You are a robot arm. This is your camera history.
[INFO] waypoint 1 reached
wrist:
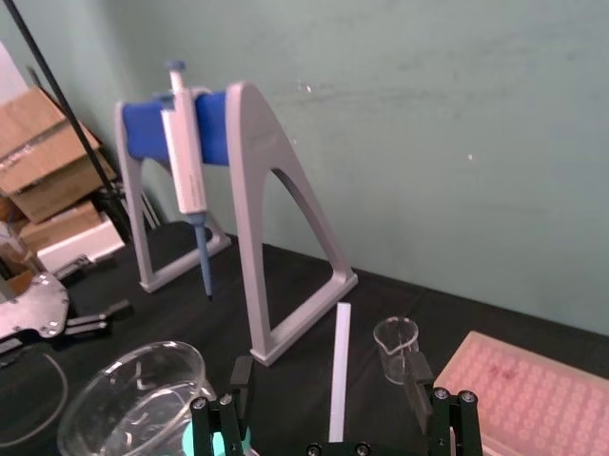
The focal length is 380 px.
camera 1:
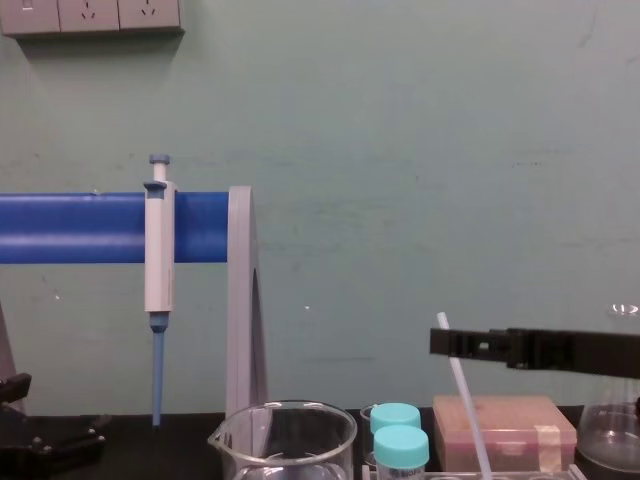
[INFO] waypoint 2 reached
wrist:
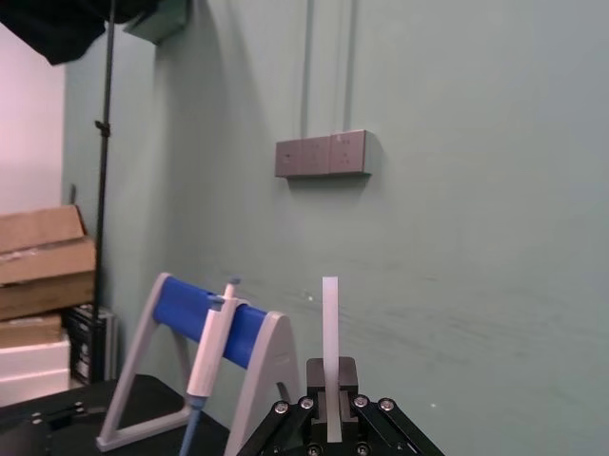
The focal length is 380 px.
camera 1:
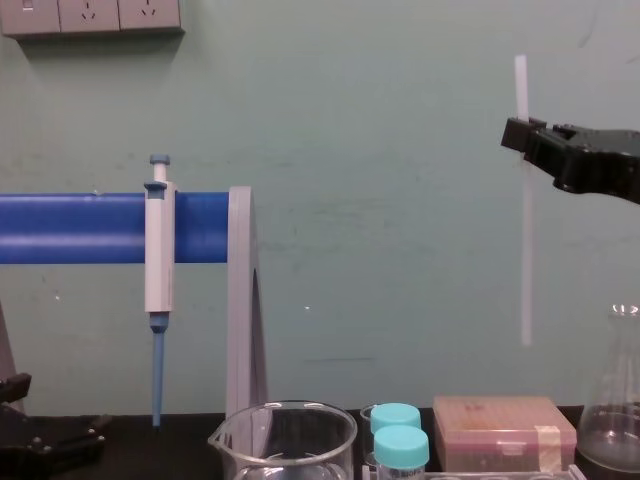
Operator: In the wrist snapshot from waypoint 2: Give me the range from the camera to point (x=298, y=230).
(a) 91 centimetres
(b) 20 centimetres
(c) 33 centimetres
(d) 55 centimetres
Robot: (a)
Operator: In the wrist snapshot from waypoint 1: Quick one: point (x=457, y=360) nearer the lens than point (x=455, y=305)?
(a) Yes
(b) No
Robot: (a)
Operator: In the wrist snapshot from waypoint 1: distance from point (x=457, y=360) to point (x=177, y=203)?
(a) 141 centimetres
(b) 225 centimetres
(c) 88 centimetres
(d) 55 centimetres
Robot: (a)
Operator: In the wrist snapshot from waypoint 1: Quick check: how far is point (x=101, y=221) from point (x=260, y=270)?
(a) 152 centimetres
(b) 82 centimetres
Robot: (a)
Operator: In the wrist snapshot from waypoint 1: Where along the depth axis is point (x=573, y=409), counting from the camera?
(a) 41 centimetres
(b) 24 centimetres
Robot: (b)
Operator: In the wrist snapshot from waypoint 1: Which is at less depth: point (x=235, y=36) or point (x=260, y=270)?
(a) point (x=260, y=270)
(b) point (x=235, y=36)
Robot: (a)
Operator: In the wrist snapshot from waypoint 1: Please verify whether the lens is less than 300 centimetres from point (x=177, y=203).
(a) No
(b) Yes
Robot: (b)
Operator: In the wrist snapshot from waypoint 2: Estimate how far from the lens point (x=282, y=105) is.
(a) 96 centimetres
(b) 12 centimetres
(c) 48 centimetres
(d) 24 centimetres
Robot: (a)
